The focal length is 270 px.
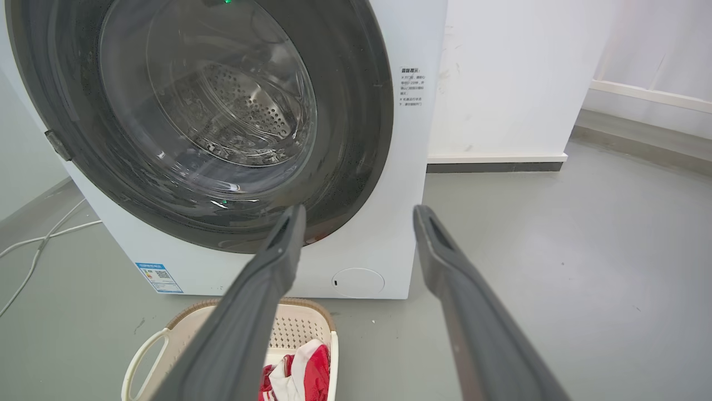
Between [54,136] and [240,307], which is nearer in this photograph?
[240,307]

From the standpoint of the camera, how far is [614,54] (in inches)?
42.73

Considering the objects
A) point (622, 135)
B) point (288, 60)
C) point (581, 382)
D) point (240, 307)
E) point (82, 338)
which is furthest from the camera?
point (622, 135)

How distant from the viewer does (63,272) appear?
2.604 ft

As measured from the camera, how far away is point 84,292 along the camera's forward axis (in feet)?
2.390

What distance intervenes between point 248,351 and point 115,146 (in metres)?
0.497

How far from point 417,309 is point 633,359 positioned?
0.435 metres

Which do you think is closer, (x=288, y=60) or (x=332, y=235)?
(x=288, y=60)

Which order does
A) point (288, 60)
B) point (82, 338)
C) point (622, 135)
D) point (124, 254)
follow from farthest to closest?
point (622, 135) > point (124, 254) > point (82, 338) > point (288, 60)

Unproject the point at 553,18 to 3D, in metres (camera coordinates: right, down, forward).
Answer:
(0.584, -0.521, 0.771)

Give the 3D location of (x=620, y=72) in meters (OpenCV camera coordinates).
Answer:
(1.125, -0.525, 1.100)

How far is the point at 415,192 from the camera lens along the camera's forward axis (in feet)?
1.456

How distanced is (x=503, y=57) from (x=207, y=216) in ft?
3.069

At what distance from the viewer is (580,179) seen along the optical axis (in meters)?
1.011

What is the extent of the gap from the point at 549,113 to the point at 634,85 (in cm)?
54.5

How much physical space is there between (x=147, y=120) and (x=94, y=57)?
0.101 m

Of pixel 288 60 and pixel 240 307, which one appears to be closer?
pixel 240 307

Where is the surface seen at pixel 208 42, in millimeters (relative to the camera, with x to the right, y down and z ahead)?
(-198, -212, 370)

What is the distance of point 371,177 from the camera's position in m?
0.375

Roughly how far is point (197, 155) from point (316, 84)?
0.879ft

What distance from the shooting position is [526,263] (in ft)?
2.384

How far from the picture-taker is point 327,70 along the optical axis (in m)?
0.317

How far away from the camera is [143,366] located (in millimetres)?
556
